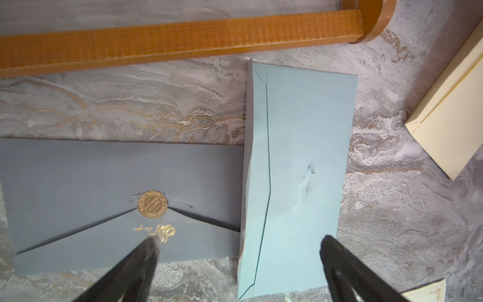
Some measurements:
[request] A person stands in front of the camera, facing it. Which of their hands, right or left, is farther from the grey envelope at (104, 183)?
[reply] Left
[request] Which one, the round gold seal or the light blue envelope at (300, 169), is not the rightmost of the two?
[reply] The round gold seal
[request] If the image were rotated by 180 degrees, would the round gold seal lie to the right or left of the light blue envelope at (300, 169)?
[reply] Right
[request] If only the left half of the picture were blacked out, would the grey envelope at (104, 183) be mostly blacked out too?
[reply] Yes
